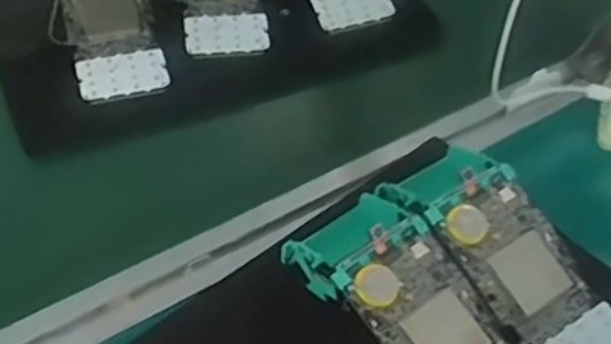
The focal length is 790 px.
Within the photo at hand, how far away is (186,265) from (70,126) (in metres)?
0.158

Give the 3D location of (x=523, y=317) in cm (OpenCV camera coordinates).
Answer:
(12.7, 8.5, 45.5)

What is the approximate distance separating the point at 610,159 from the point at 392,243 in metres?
0.226

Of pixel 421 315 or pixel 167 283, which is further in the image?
pixel 167 283

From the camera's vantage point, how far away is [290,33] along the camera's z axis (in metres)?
0.675

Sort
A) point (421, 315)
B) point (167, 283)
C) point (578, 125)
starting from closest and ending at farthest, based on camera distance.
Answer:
1. point (421, 315)
2. point (167, 283)
3. point (578, 125)

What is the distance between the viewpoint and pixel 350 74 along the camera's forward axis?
68.3 cm

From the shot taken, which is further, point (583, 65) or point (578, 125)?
point (583, 65)

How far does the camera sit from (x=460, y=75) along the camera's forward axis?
69.5cm

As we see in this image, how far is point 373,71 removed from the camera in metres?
0.685

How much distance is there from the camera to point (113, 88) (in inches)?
23.96

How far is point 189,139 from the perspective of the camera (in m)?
0.621

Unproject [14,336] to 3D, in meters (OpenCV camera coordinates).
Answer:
(-0.178, 0.101, 0.479)

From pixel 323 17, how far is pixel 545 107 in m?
0.197

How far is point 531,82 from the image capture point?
61.7 cm

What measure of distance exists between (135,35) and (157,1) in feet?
0.130

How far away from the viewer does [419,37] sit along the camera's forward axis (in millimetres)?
682

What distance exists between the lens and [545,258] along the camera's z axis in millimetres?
471

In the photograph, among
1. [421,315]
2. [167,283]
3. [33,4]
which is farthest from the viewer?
[33,4]

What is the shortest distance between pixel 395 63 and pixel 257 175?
15.6 centimetres

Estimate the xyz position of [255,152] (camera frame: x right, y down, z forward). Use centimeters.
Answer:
(-4.1, -1.5, 64.1)

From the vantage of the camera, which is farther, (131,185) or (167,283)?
(131,185)

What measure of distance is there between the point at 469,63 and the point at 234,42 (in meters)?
0.204
